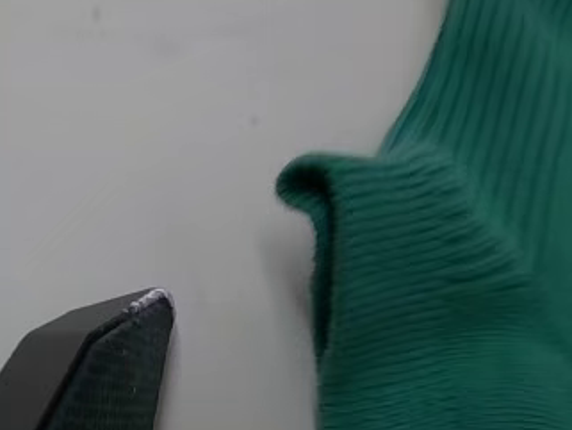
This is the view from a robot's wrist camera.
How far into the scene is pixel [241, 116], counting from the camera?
14 centimetres

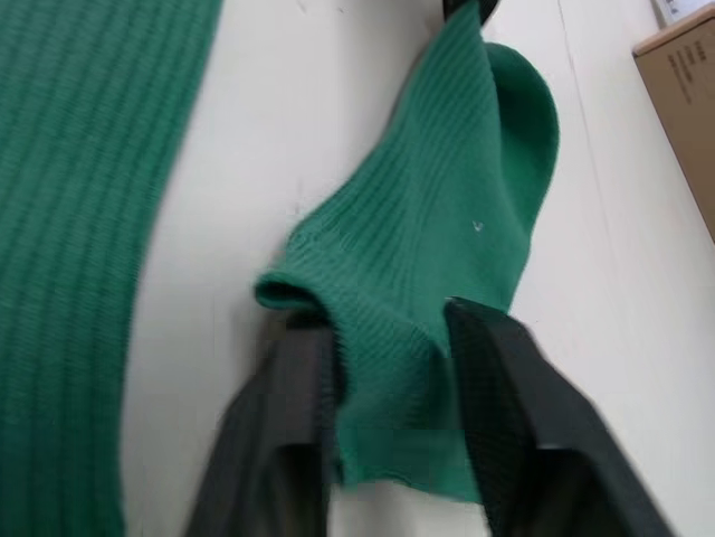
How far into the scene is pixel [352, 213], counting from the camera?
10 centimetres

